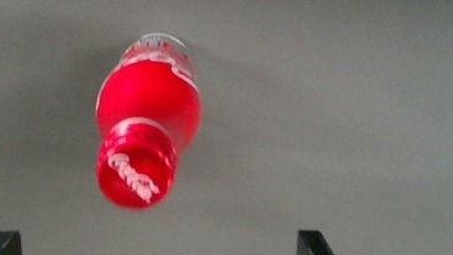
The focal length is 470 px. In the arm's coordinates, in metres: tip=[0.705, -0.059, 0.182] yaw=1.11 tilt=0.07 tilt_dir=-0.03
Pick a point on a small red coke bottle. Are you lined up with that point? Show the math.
Small red coke bottle: at (149, 96)
Going straight down, the gripper lands at: (163, 102)
Error right in the picture ≈ -0.003 m
Error up in the picture ≈ 0.037 m
Picture right, in the arm's axes = (cos(yaw), sin(yaw)) = (cos(1.11), sin(1.11)) = (0.445, 0.896)
Picture up, in the arm's axes = (-sin(yaw), cos(yaw)) = (-0.896, 0.445)
Move = error right × picture right + error up × picture up = -0.003 × (0.445, 0.896) + 0.037 × (-0.896, 0.445) = (-0.034, 0.014) m
New position = tip + move = (0.705, -0.059) + (-0.034, 0.014) = (0.671, -0.045) m
Distance to move = √((-0.034)² + 0.014²) = 0.037 m
Lined up (within 0.02 m)? 0.037 ≥ 0.02, so no
